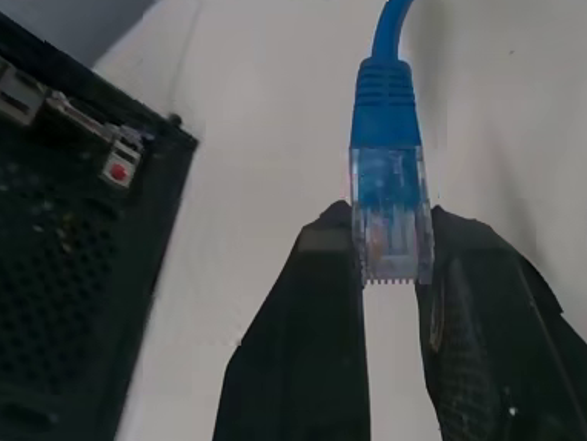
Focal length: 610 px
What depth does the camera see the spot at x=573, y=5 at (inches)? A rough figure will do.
7

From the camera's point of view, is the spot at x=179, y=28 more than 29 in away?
Nope.

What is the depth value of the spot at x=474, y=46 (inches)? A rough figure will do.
8

